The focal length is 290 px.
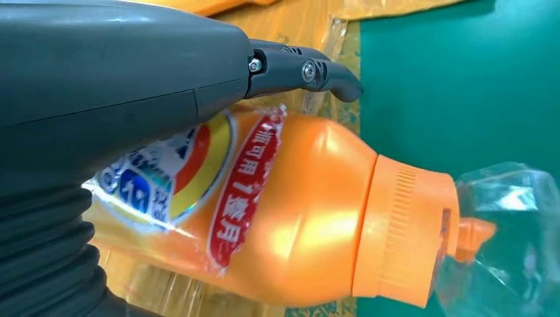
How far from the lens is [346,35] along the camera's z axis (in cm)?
22.3

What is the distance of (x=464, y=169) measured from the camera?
147mm

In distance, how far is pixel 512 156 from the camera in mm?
143
